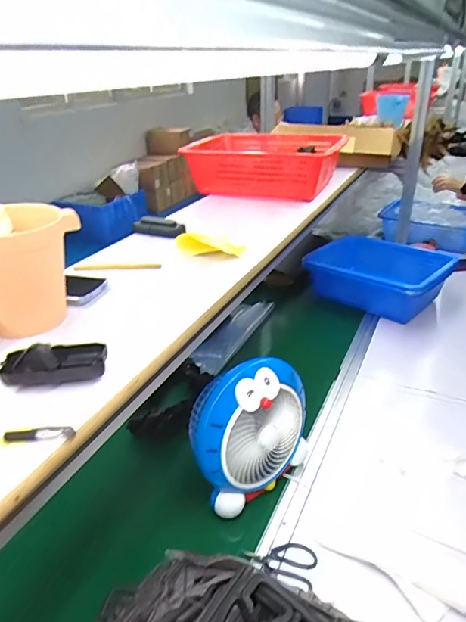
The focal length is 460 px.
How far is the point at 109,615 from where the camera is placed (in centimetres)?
62.2

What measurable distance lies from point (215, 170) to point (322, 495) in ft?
2.543

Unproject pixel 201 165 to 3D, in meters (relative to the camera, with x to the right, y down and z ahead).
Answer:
(-0.077, -0.359, 1.140)

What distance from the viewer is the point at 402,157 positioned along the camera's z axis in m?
1.472

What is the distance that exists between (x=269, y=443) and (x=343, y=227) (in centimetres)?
148.9

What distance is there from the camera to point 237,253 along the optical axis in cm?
80.1

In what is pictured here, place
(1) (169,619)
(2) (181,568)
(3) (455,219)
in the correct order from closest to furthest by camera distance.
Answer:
(1) (169,619)
(2) (181,568)
(3) (455,219)

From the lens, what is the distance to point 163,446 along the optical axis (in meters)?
0.918

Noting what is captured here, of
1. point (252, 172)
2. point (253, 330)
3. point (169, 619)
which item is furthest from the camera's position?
point (253, 330)

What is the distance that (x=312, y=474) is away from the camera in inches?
32.57

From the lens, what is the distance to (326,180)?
3.937ft

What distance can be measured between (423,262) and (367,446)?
67.2cm

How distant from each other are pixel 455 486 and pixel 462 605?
219mm

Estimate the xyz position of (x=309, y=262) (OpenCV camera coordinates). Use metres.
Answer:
(0.224, -0.140, 1.350)

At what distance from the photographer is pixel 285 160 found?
1.055m

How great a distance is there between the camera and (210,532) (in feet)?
2.784

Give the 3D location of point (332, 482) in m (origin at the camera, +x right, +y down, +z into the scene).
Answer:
(0.175, 0.302, 0.815)

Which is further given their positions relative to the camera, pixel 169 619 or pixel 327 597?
pixel 327 597

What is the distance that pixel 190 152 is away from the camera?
3.651 feet

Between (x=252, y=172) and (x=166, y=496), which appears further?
(x=252, y=172)

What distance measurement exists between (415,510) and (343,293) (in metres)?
0.694

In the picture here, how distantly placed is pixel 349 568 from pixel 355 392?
398 mm
